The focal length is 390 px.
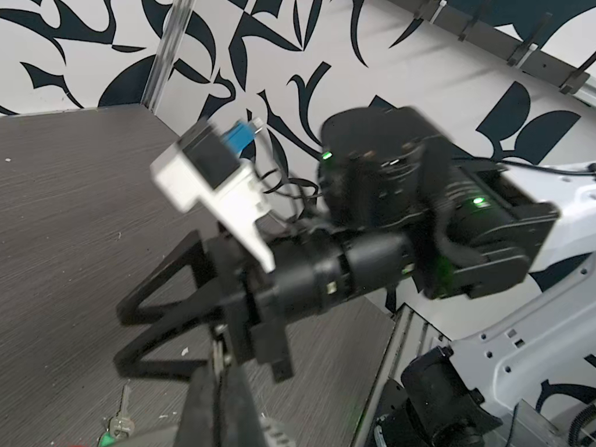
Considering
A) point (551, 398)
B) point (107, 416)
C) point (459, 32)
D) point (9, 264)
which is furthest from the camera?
point (551, 398)

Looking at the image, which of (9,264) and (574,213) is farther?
(9,264)

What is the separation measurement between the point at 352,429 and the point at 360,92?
51.7 cm

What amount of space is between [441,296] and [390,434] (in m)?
0.301

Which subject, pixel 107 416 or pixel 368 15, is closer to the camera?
pixel 107 416

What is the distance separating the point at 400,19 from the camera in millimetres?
695

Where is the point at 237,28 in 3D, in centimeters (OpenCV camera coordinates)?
(-13.2, -40.2, 80.7)

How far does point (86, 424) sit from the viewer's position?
1.196ft

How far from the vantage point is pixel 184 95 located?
905mm

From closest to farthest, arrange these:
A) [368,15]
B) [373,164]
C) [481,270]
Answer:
[373,164] < [481,270] < [368,15]

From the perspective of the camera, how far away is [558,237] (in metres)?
0.315

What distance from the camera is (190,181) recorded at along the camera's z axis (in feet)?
0.690

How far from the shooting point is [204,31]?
837mm

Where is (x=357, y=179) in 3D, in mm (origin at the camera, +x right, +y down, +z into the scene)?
(33, -26, 240)

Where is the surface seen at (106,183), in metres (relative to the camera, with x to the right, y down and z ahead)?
(-0.326, -0.063, 0.614)

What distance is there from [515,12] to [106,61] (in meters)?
0.743

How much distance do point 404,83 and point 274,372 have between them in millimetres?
605

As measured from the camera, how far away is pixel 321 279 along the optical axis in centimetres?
26.5

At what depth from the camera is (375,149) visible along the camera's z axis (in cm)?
24.4

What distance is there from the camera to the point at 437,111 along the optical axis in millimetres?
720

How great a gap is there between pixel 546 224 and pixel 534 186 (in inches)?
1.09

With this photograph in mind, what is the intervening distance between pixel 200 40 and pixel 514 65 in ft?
1.979

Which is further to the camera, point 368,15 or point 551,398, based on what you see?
point 551,398
